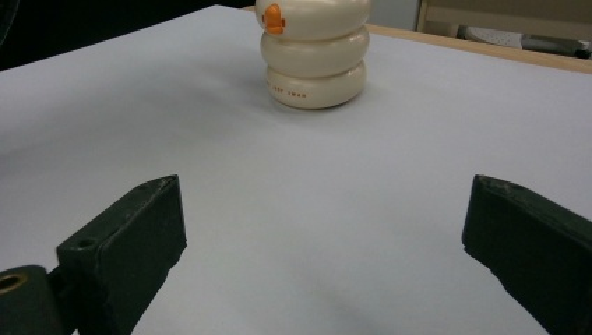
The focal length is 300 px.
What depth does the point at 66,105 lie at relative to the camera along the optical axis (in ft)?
1.126

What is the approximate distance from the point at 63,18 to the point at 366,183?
75.4cm

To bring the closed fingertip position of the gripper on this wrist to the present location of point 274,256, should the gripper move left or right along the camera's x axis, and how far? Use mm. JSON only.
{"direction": "left", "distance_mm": 21}

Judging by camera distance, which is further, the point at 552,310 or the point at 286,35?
the point at 286,35

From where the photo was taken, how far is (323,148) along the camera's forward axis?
251mm

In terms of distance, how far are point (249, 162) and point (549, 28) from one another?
1.383m

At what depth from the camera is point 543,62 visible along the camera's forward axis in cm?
36.5

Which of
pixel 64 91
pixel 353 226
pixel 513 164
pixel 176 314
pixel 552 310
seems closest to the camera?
pixel 552 310

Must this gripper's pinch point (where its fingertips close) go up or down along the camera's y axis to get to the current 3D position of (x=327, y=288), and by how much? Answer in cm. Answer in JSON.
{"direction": "down", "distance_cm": 5.8}

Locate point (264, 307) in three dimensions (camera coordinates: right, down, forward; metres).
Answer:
(-0.016, 0.073, 0.157)

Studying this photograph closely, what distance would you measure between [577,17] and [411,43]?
1.086m

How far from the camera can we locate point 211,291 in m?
0.165

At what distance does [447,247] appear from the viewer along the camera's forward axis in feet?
0.572

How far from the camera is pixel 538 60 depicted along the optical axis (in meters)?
0.370

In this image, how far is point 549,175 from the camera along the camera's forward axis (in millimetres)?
210

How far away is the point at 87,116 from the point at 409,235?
0.336m

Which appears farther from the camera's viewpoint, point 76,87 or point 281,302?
point 76,87

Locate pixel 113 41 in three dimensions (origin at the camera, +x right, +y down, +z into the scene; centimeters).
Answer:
(-30.8, -21.4, 51.1)

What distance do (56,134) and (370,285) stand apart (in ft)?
1.056

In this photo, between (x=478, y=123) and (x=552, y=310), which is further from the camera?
(x=478, y=123)

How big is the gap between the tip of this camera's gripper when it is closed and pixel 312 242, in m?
0.082

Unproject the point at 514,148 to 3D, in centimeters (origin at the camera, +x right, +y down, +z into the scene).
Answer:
(16.9, -1.4, 23.3)

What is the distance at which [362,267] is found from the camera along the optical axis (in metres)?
0.169

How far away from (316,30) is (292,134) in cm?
8.7

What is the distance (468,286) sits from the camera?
0.514 ft

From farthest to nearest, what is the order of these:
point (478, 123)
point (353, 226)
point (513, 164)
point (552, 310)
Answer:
point (478, 123) → point (513, 164) → point (353, 226) → point (552, 310)

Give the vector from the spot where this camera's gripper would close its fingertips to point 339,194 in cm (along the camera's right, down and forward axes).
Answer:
(2.2, 1.3, 9.9)
